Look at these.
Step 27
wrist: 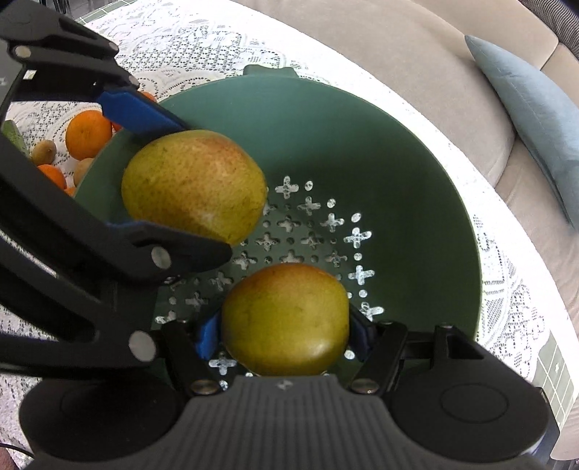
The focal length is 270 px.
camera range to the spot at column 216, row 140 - 10.6 centimetres
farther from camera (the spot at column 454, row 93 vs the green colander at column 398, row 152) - the spot at column 454, row 93
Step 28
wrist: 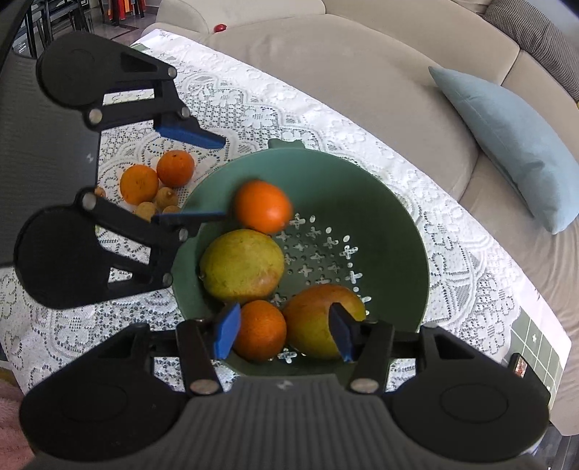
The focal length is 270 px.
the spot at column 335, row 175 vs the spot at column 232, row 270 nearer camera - the spot at column 232, row 270
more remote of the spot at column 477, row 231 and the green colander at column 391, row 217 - the spot at column 477, row 231
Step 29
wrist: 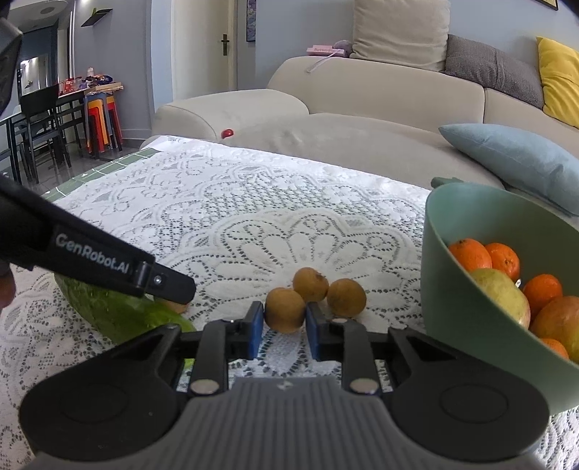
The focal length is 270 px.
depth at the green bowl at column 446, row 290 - 10.9 centimetres
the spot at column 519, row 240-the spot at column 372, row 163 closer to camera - the spot at column 519, row 240
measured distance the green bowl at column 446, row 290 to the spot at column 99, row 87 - 268.3 centimetres
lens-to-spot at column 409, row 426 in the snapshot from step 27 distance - 4.1 centimetres
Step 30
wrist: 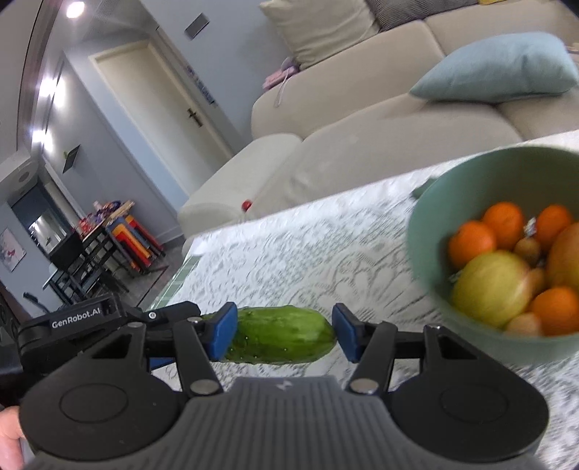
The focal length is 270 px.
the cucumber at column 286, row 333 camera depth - 12.6 centimetres
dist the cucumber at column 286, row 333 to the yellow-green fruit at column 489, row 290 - 12.7 centimetres
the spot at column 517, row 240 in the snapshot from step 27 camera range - 23.8 centimetres
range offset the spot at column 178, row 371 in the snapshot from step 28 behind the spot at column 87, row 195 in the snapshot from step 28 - 10.8 centimetres
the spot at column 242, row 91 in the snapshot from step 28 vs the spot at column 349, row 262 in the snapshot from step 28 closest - the spot at column 349, row 262 in the snapshot from step 28
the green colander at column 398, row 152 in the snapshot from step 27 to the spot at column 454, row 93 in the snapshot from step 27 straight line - 32.0 centimetres
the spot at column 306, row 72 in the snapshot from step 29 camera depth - 108.1 centimetres
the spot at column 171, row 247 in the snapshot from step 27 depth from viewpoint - 8.0 centimetres
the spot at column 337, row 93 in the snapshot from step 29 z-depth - 104.5 centimetres
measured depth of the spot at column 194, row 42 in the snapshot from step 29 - 195.2 centimetres
